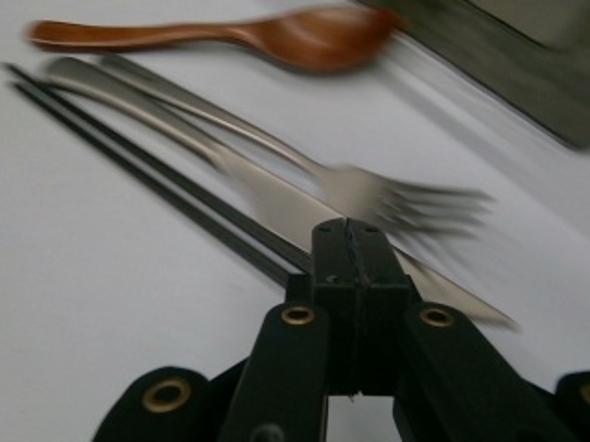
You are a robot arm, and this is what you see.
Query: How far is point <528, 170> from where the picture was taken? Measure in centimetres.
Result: roughly 15.5 cm
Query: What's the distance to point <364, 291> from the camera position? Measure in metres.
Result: roughly 0.075 m
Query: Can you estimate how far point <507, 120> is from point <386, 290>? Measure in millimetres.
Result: roughly 129 mm
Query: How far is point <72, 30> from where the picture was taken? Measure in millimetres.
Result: roughly 199 mm
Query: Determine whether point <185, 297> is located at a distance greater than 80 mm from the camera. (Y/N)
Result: Y
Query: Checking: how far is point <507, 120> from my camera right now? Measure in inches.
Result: roughly 6.5 in
